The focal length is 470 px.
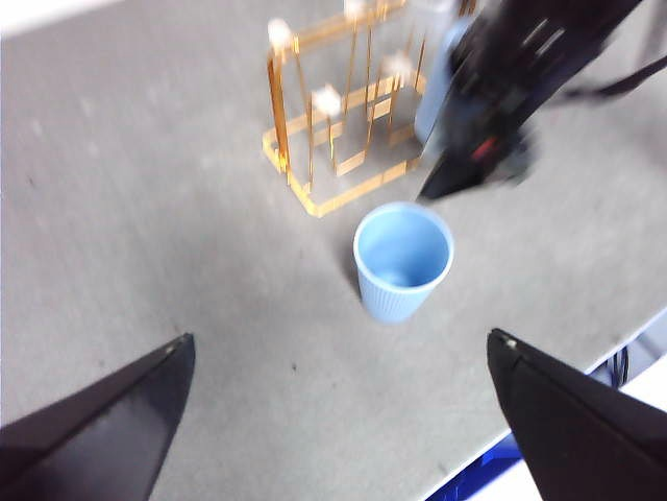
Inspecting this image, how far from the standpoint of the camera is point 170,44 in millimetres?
671

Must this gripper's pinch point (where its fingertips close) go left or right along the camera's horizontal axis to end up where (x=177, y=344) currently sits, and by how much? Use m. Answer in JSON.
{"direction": "left", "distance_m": 0.041}

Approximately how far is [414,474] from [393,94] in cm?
45.0

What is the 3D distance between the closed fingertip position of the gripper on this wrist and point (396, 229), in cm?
31.5

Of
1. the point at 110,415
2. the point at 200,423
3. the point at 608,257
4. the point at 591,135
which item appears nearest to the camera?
the point at 110,415

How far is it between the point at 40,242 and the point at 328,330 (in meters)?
0.328

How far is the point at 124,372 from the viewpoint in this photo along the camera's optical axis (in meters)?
0.104

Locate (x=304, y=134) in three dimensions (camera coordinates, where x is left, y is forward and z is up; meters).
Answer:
(0.046, 0.599, 0.148)

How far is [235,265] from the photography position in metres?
0.508

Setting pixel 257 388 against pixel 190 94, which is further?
pixel 190 94

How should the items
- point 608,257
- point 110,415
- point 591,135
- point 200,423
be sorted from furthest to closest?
point 591,135 > point 608,257 > point 200,423 > point 110,415

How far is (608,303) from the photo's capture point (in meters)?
0.496

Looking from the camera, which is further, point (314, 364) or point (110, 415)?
point (314, 364)

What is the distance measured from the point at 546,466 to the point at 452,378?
36.7 cm

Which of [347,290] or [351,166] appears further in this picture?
[351,166]

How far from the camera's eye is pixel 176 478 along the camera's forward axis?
410mm

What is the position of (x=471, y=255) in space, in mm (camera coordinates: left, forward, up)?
(-143, 521, -5)

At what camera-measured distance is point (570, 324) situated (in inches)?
19.08

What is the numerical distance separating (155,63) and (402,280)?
1.495 ft

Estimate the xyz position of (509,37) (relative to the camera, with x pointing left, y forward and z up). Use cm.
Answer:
(-11.2, 31.7, 14.2)

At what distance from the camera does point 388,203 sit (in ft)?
1.813

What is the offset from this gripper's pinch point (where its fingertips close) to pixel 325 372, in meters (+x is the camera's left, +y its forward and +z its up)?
(0.015, 0.324, -0.090)

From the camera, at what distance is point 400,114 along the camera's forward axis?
618 millimetres

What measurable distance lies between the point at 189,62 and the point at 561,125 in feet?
1.653

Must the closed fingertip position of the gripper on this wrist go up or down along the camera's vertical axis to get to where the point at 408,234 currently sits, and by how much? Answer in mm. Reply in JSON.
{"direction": "up", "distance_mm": 43}

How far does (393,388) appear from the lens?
17.73 inches

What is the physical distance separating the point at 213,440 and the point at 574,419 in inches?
15.52
